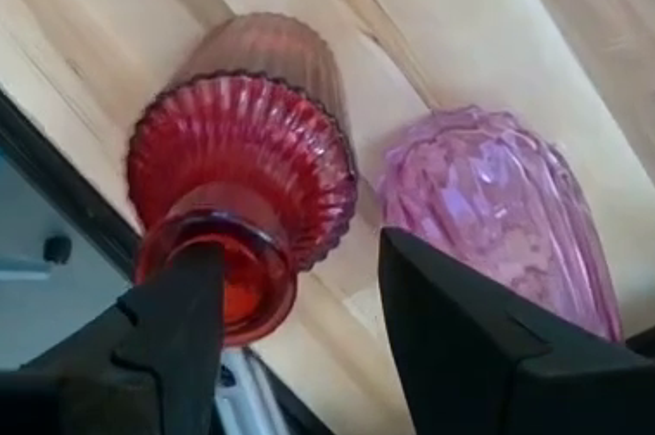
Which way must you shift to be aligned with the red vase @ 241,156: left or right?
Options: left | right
left
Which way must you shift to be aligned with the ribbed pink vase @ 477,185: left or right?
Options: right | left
right
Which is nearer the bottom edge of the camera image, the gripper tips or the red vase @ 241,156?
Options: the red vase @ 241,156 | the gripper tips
the gripper tips
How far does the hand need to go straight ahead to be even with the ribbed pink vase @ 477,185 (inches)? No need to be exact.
3 inches
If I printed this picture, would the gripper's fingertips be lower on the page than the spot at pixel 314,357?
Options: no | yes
no
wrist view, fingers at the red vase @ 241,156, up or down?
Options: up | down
up
